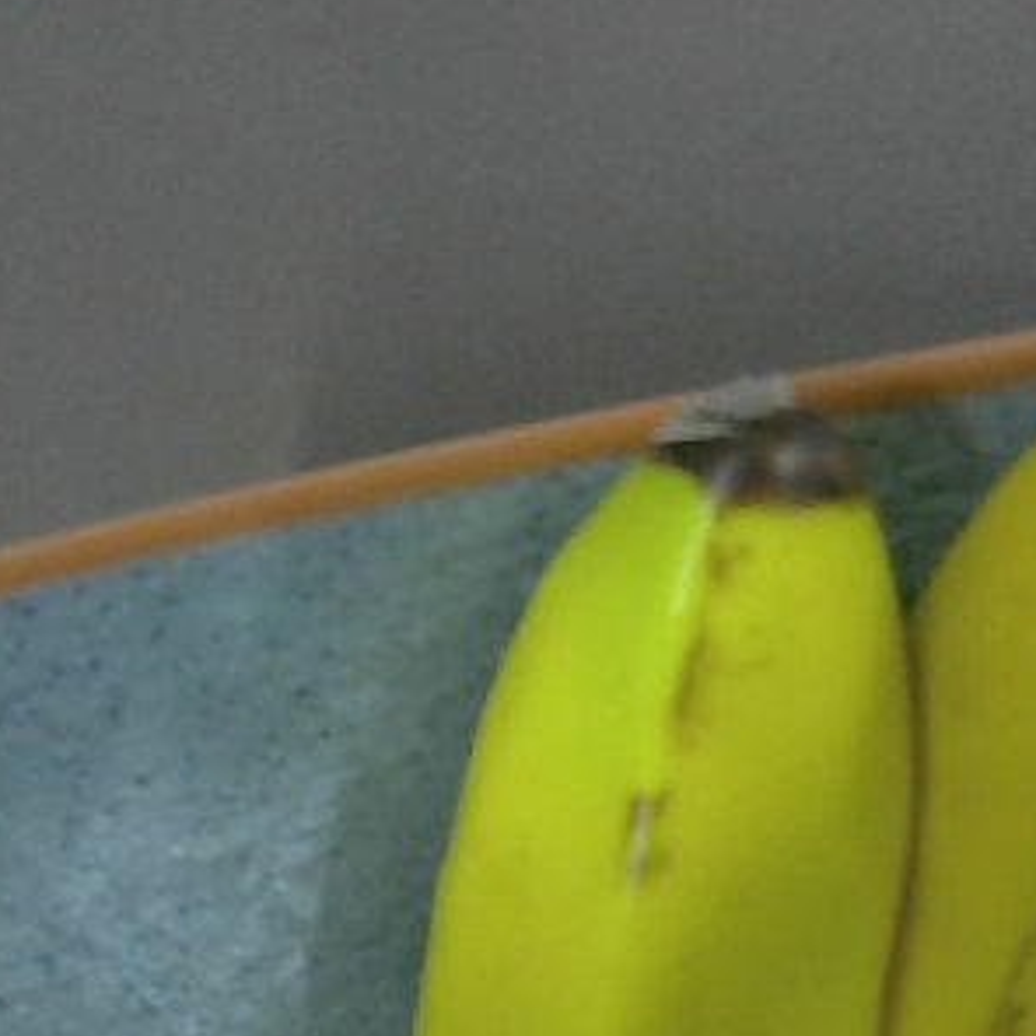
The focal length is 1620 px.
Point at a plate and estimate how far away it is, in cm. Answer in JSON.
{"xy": [68, 820], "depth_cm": 14.2}
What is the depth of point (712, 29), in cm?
20.3
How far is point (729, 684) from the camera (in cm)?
12.7
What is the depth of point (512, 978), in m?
0.13
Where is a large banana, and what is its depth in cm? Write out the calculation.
Location: (677, 866)
Edge pixels: (436, 937), (876, 1002)
Span in pixels = sqrt((876 - 436)^2 + (1002 - 937)^2) = 445 px
Actual span ≈ 3.7 cm
Depth = focal length * actual span / span in pixels = 1620 * 3.7 / 445 = 13.5 cm
